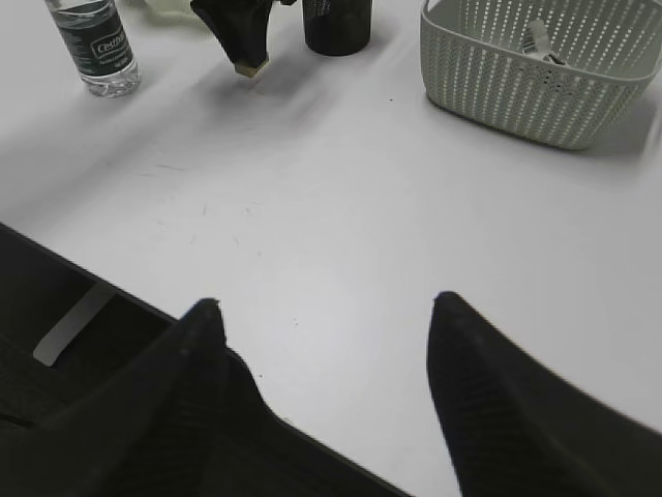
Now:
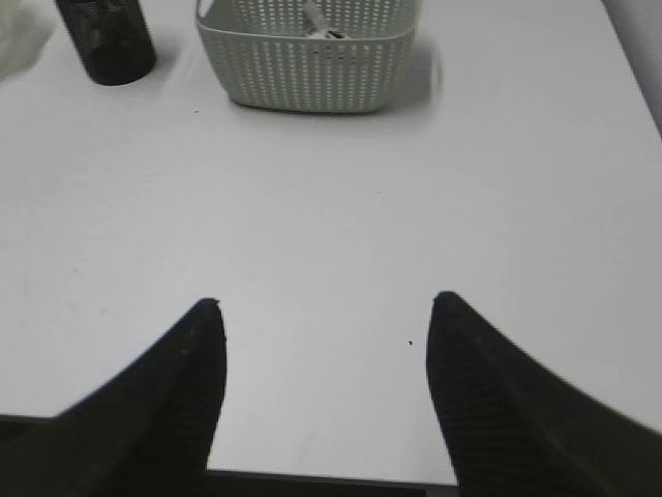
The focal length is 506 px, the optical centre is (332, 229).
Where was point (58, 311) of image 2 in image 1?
[220, 240]
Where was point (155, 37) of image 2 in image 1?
[375, 19]
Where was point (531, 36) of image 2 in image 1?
out of view
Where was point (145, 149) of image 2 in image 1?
[334, 121]
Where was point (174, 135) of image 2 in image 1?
[364, 115]
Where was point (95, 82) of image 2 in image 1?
[310, 48]
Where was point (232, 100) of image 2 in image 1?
[427, 98]
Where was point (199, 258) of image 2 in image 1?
[350, 237]
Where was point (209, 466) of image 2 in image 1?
[301, 431]
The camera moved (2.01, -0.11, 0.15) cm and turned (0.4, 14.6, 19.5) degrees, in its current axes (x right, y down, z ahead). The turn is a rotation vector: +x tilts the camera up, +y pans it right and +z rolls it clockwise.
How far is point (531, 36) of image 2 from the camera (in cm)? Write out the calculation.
Match in image 1: out of view, so can't triangulate
Estimated depth ≈ 57.3 cm
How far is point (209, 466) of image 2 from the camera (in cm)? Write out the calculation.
Match in image 1: (301, 431)
Lens distortion: small
Corrected for the turn = (301, 431) rotated by (-0.4, -14.6, -19.5) degrees = (243, 462)
Parallax in x = 243 − 209 = 34 px
Pixels from centre = 243 − 332 = -89 px
Depth = (focal length × move right − pixels from centre × move ahead) / parallax = (506 × 2.01 − (-89) × 0.15) / 34 = (1017.06 − (-13.35)) / 34 = 1030.41 / 34 = 30.3 cm
